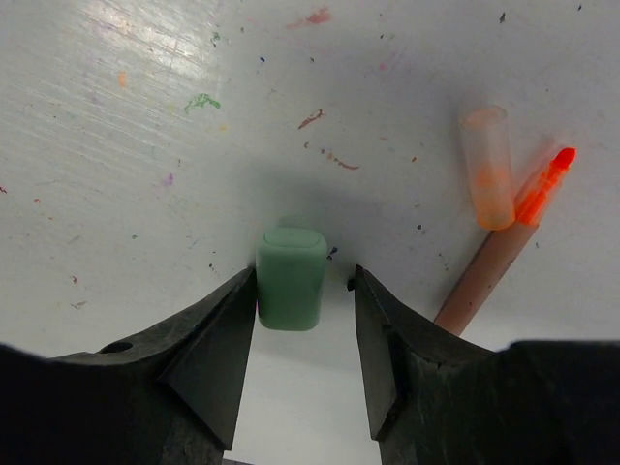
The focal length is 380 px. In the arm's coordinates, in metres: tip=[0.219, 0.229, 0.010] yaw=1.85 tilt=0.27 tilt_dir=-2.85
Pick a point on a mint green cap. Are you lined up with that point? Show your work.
Mint green cap: pixel (291, 277)
Going straight down, the gripper lands at: (304, 277)
Gap right in the image ≈ -0.003 m
Gap up in the image ≈ 0.013 m
Image right, in the arm's axes = (cos(yaw), sin(yaw)) = (cos(1.85), sin(1.85)) = (-0.276, 0.961)
Image up, in the arm's axes = (-sin(yaw), cos(yaw)) = (-0.961, -0.276)
Move = gap right × image right + gap up × image up = -0.003 × (-0.276, 0.961) + 0.013 × (-0.961, -0.276) = (-0.012, -0.006) m
Goal = tip + move = (0.219, 0.229) + (-0.012, -0.006) = (0.207, 0.223) m
Distance to move = √((-0.012)² + (-0.006)²) = 0.013 m
Lined up (within 0.02 m)? 0.013 < 0.02, so yes
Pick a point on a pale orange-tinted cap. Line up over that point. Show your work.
Pale orange-tinted cap: pixel (486, 167)
Going straight down, the gripper lands at: (304, 277)
Gap right in the image ≈ 0.057 m
Gap up in the image ≈ 0.050 m
Image right, in the arm's axes = (cos(yaw), sin(yaw)) = (cos(1.85), sin(1.85)) = (-0.276, 0.961)
Image up, in the arm's axes = (-sin(yaw), cos(yaw)) = (-0.961, -0.276)
Move = gap right × image right + gap up × image up = 0.057 × (-0.276, 0.961) + 0.050 × (-0.961, -0.276) = (-0.064, 0.041) m
Goal = tip + move = (0.219, 0.229) + (-0.064, 0.041) = (0.155, 0.270) m
Distance to move = √((-0.064)² + 0.041²) = 0.076 m
Lined up to begin with (within 0.02 m)? 0.076 ≥ 0.02, so no
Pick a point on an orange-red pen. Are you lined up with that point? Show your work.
Orange-red pen: pixel (499, 252)
Going straight down, the gripper lands at: (304, 277)
Gap right in the image ≈ 0.070 m
Gap up in the image ≈ 0.016 m
Image right, in the arm's axes = (cos(yaw), sin(yaw)) = (cos(1.85), sin(1.85)) = (-0.276, 0.961)
Image up, in the arm's axes = (-sin(yaw), cos(yaw)) = (-0.961, -0.276)
Move = gap right × image right + gap up × image up = 0.070 × (-0.276, 0.961) + 0.016 × (-0.961, -0.276) = (-0.035, 0.063) m
Goal = tip + move = (0.219, 0.229) + (-0.035, 0.063) = (0.184, 0.292) m
Distance to move = √((-0.035)² + 0.063²) = 0.072 m
Lined up (within 0.02 m)? 0.072 ≥ 0.02, so no
